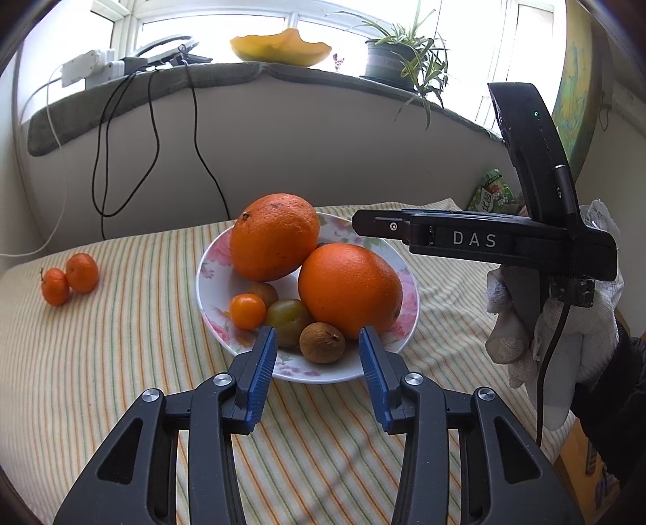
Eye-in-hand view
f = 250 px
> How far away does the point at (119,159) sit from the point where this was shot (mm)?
261 millimeters
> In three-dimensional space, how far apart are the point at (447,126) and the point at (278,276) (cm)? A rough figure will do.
57 centimeters
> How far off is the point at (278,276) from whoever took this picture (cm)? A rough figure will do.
18 centimeters
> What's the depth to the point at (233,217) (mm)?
444 millimeters
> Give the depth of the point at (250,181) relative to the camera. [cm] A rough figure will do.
41 centimeters
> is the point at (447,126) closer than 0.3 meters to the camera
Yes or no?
No
